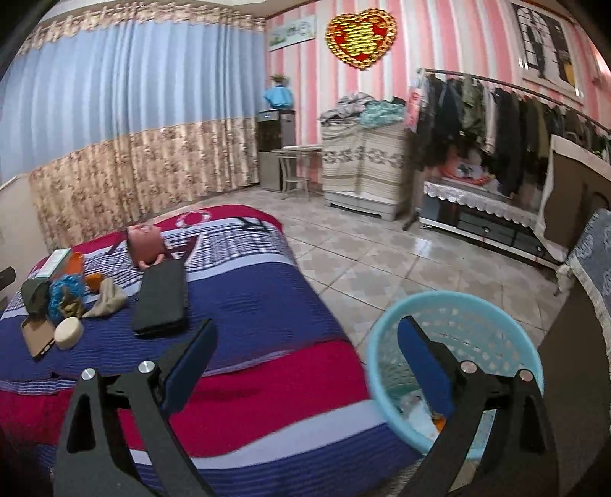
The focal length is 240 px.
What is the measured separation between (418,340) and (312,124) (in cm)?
287.7

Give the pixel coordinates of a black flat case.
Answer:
(161, 301)

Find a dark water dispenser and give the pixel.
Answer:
[275, 149]

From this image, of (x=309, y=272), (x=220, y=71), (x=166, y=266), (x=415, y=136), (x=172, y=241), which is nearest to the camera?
(x=166, y=266)

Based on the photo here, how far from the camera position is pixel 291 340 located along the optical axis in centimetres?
24.2

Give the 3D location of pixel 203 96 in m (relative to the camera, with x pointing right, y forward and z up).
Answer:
(-1.173, 2.071, 1.770)

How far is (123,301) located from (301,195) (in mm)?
2511

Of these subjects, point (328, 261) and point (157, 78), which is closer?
point (328, 261)

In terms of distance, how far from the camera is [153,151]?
1924mm

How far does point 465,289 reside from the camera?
108.7cm

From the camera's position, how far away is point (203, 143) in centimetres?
233.5

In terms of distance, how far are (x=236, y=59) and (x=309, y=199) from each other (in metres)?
2.084

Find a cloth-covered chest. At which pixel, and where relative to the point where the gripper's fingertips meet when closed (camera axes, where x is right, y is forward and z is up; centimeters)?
(363, 168), offset (47.7, 173.5, 73.6)

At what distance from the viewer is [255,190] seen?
294.2 cm

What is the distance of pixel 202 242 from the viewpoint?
44.2 centimetres

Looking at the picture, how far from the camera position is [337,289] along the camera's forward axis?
114.8cm

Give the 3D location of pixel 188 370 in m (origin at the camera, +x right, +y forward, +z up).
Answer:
(-0.045, 0.074, -0.046)

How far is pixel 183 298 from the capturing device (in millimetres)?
278

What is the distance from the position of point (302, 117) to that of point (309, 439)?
2996mm

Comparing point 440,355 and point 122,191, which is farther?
point 122,191
